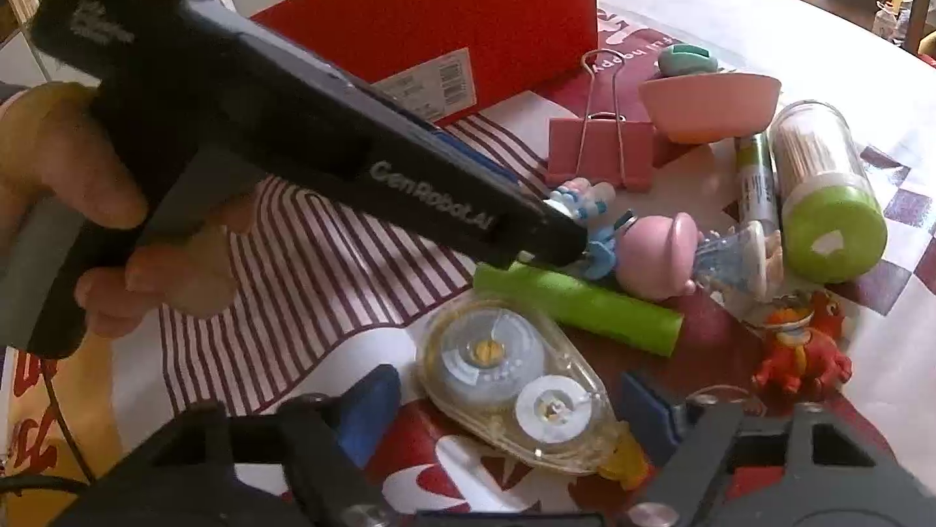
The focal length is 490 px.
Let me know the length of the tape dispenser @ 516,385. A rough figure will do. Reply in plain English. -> around 7 cm
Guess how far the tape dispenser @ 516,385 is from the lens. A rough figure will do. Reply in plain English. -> Close to 15 cm.
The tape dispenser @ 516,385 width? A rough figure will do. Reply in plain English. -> The tape dispenser @ 516,385: about 5 cm.
